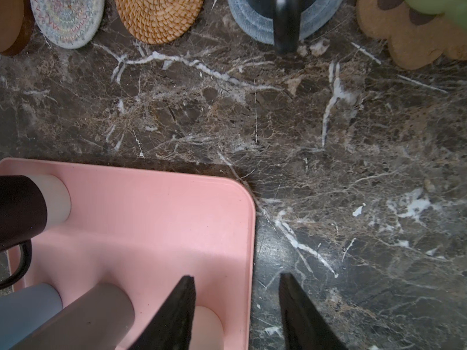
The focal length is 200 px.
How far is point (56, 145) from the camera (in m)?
0.27
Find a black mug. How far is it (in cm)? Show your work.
Location: (8, 208)
Endpoints: (14, 175), (14, 283)
Size in the image = 283 - 175 = 108 px
Physical size: about 12.0 cm
Distance from the camera = focal length * physical size / size in the image = 200 * 12.0 / 108 = 22.2 cm
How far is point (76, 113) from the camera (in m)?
0.25
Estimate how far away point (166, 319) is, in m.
0.07
